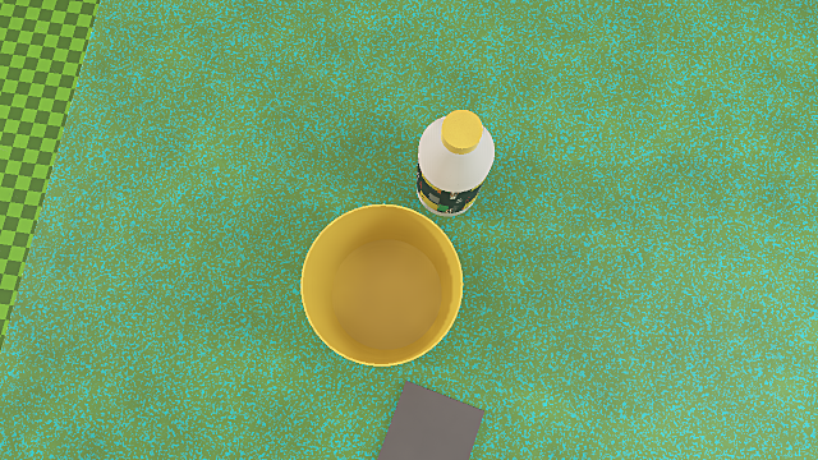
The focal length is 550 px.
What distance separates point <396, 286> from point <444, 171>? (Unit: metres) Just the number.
0.146
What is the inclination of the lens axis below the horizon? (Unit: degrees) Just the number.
79
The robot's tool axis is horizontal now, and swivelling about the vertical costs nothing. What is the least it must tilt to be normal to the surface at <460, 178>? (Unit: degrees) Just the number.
30
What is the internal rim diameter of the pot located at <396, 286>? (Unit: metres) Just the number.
0.123
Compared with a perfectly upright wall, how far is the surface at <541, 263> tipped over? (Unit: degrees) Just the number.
90
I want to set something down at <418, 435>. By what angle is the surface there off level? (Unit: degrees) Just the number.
0
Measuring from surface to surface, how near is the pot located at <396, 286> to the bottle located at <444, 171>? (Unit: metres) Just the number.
0.029
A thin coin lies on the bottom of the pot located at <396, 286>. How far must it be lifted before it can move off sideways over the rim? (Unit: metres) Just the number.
0.102
